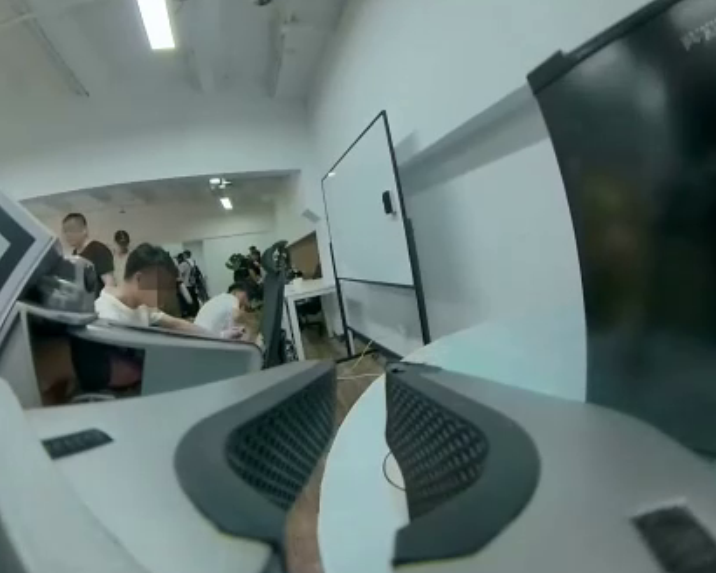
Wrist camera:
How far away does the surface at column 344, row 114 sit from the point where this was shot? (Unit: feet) approximately 6.0 ft
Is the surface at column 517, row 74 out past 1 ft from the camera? yes
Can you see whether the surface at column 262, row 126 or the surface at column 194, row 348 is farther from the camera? the surface at column 262, row 126
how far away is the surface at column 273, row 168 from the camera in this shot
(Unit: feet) approximately 8.9 ft
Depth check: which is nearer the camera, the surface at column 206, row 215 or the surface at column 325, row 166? the surface at column 325, row 166
